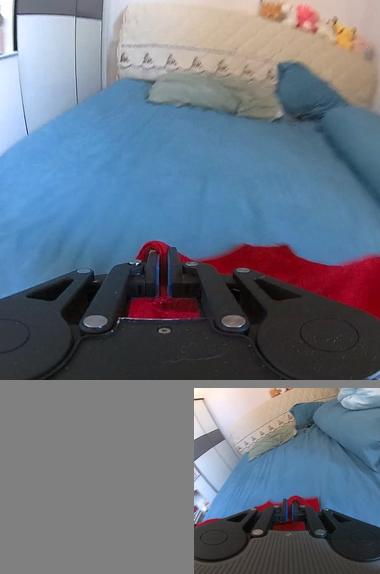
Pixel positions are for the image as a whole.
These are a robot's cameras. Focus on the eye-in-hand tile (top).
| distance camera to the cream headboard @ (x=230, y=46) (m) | 1.22 |
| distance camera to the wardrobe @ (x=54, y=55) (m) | 0.83 |
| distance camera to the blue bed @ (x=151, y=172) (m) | 0.54 |
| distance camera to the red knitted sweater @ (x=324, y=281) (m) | 0.33 |
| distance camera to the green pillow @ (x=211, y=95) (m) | 1.03 |
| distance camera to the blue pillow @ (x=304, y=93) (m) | 1.15 |
